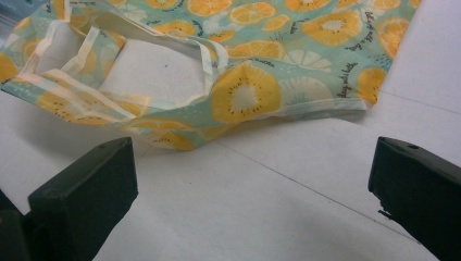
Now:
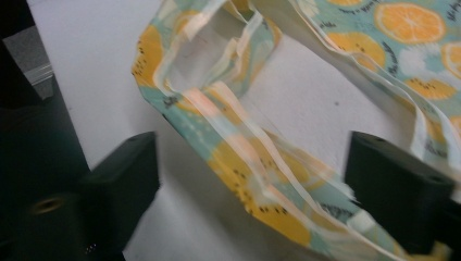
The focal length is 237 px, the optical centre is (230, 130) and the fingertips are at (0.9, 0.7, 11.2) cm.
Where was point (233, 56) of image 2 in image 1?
[78, 59]
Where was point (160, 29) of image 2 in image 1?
[8, 54]
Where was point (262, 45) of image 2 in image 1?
[106, 48]
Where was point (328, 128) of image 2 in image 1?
[161, 82]
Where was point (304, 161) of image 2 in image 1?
[134, 100]
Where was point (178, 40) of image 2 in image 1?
[33, 60]
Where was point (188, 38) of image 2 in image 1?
[40, 57]
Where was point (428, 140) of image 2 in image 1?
[213, 62]
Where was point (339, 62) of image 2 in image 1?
[167, 42]
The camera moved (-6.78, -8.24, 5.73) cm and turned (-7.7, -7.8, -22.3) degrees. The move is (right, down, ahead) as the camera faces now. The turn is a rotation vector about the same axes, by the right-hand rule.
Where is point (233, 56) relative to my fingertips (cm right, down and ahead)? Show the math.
In image 1: (78, 59)
Lens distortion: small
With the camera's turn undone = (78, 59) rotated by (7.7, 7.8, 22.3) degrees = (154, -18)
Disparity in x = 154 - 233 = -79 px
Pixels from centre = 154 - 230 = -76 px
Depth = (focal length × move right - pixels from centre × move ahead) / disparity = (237 × (-6.78) - (-76) × 5.73) / (-79) = (-1606.86 - (-435.48)) / (-79) = -1171.38 / (-79) = 14.8 cm
Right of the camera = (x - centre x) × depth / focal length = (233 - 230) × 14.8 / 237 = 0.2 cm
Down from the camera = (y - centre y) × depth / focal length = (56 - 130) × 14.8 / 237 = -4.6 cm
From the fingertips = (right, down, depth) - fingertips = (0.2, -4.6, 14.8) - (0.9, 0.7, 11.2) = (-0.7, -5.3, 3.6) cm
Would closing now pinch that exact spot? no
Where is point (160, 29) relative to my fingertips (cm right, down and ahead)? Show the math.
In image 1: (8, 54)
Lens distortion: small
With the camera's turn undone = (8, 54) rotated by (7.7, 7.8, 22.3) degrees = (96, -45)
Disparity in y = -45 - 29 = -74 px
Pixels from centre = -45 - 130 = -175 px
Depth = (focal length × move down - pixels from centre × move ahead) / disparity = (237 × (-8.24) - (-175) × 5.73) / (-74) = (-1952.88 - (-1002.75)) / (-74) = -950.13 / (-74) = 12.8 cm
Right of the camera = (x - centre x) × depth / focal length = (160 - 230) × 12.8 / 237 = -3.8 cm
Down from the camera = (y - centre y) × depth / focal length = (29 - 130) × 12.8 / 237 = -5.5 cm
From the fingertips = (right, down, depth) - fingertips = (-3.8, -5.5, 12.8) - (0.9, 0.7, 11.2) = (-4.7, -6.2, 1.6) cm
Would closing now pinch that exact spot? no
